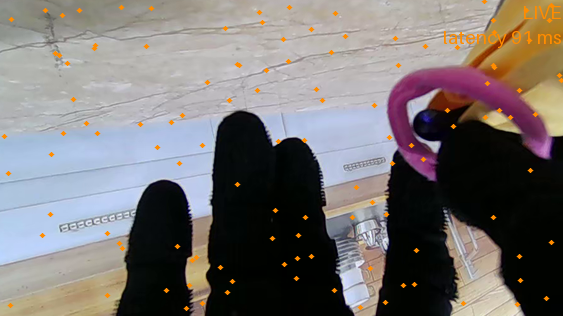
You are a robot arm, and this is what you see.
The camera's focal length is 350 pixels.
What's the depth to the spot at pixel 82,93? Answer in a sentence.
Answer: I'd estimate 10.7 inches.
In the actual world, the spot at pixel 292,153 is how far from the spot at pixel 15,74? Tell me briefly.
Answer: 8.1 inches
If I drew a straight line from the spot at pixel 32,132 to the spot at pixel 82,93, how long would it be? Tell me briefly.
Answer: Roughly 4.7 inches.
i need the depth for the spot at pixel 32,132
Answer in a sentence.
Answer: It's about 13.7 inches away.
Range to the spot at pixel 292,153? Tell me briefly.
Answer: Around 4.5 inches.
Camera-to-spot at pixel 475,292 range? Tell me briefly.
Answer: Roughly 20.1 inches from the viewpoint.
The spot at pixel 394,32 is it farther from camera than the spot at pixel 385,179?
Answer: No
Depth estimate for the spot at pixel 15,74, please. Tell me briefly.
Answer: 8.8 inches.
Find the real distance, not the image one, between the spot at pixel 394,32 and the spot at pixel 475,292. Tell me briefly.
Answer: approx 17.8 inches
